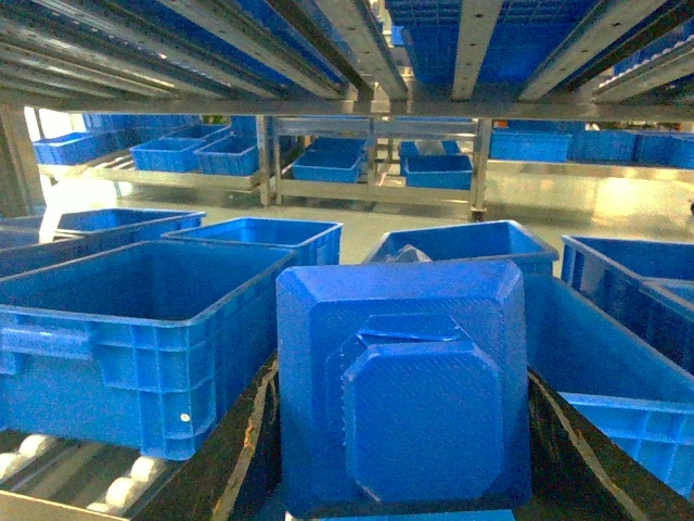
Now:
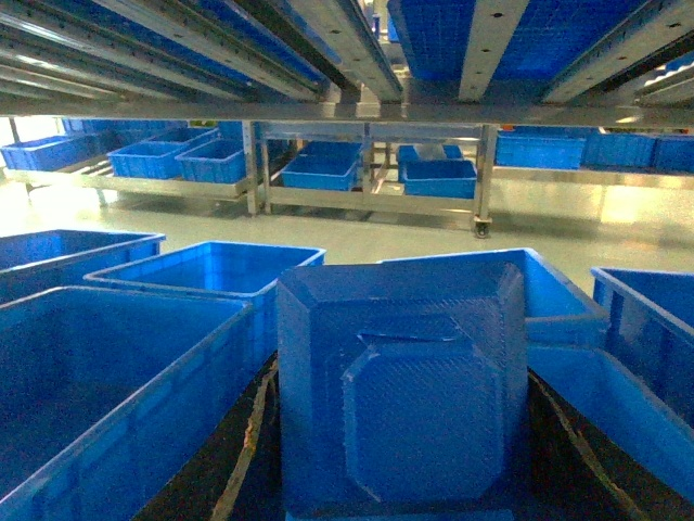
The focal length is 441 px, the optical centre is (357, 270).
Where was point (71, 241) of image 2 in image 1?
[126, 217]
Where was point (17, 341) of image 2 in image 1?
[124, 276]
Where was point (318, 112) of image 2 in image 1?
[339, 108]
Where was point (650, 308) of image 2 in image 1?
[598, 257]
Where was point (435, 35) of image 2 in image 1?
[434, 50]
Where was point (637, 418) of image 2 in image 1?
[569, 309]
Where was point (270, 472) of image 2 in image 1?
on the gripper
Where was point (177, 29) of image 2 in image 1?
[257, 48]
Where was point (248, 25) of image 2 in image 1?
[300, 43]
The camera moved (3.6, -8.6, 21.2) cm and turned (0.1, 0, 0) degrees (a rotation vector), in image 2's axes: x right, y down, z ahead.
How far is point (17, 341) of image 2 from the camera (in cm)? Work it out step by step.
In image 1: (124, 276)
Lens distortion: small
Without the rotation = (124, 276) rotated by (-0.1, 0, 0) degrees = (124, 277)
Parallax in x = 124 − 17 = 107 px
Pixels from centre = 124 − 357 = -233 px
Depth = (focal length × move right − pixels from centre × move ahead) / parallax = (441 × 3.6 − (-233) × 21.2) / 107 = (1587.6 − (-4939.6)) / 107 = 6527.2 / 107 = 61.0 cm
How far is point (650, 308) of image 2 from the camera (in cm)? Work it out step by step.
In image 1: (598, 257)
Lens distortion: small
Without the rotation = (598, 257) rotated by (-0.1, 0, 0) degrees = (598, 258)
Parallax in x = 598 − 650 = -52 px
Pixels from centre = 598 − 357 = 241 px
Depth = (focal length × move right − pixels from centre × move ahead) / parallax = (441 × 3.6 − 241 × 21.2) / (-52) = (1587.6 − 5109.2) / (-52) = -3521.6 / (-52) = 67.7 cm
